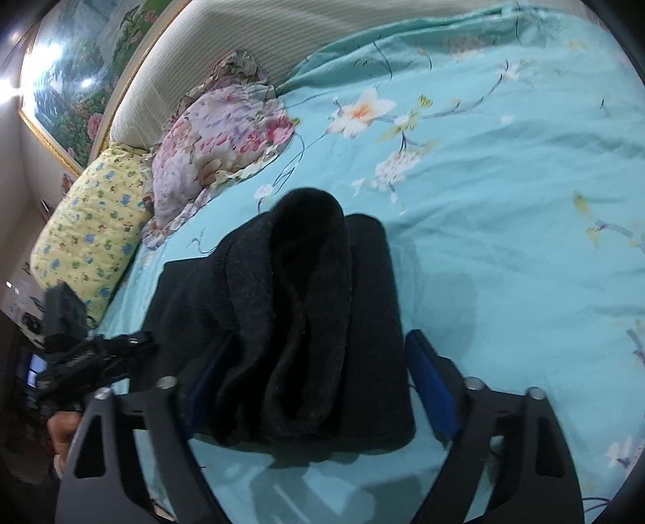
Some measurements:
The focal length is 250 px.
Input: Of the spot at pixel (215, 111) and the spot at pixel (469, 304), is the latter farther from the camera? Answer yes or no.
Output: No
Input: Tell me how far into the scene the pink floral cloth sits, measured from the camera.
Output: Around 38.8 cm
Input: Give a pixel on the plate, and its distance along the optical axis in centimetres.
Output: Not in this picture
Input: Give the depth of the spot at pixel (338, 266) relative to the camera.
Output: Around 10.3 cm
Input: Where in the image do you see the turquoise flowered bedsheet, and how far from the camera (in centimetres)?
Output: (504, 201), 11.3 cm
